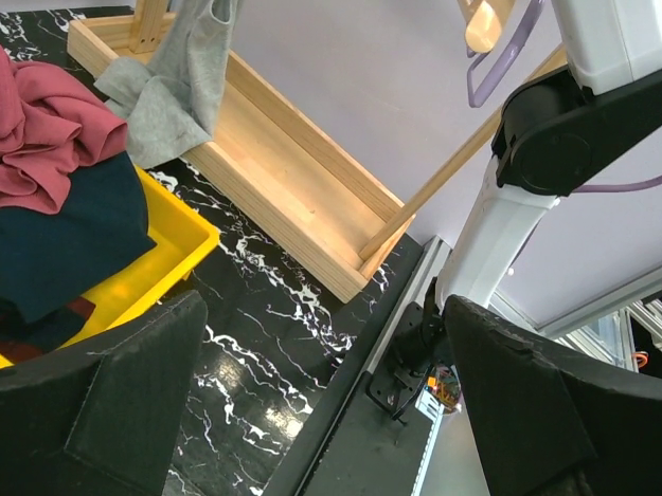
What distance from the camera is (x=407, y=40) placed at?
26.94 inches

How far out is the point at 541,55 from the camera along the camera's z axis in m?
0.617

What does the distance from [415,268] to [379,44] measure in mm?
397

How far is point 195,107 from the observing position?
0.581 metres

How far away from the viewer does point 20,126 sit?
34.0 cm

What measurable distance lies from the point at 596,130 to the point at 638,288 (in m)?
0.540

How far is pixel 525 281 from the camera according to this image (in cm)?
81.5

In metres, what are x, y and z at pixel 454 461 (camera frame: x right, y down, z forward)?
(0.166, 0.287, 0.548)

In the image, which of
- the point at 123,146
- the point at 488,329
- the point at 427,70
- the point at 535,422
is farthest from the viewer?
the point at 427,70

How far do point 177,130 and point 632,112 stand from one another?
1.722 ft

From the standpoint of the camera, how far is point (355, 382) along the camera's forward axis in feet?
1.789

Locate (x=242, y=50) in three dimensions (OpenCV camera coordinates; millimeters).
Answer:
(-176, -392, 813)

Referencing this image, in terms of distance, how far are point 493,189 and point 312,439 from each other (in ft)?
1.098

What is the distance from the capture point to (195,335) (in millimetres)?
138

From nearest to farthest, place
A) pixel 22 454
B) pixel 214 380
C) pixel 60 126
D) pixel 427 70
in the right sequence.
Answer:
pixel 22 454
pixel 60 126
pixel 214 380
pixel 427 70

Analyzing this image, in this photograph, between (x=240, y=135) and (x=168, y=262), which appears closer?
(x=168, y=262)

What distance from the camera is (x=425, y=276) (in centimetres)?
74.7

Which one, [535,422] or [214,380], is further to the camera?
[214,380]

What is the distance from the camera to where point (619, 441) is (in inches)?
2.45

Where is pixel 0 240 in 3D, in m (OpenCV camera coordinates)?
(-0.265, -0.006, 0.328)

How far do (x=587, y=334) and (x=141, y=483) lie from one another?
3.375 feet

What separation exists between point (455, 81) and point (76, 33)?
0.586 metres

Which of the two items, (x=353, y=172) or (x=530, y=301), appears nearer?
(x=353, y=172)
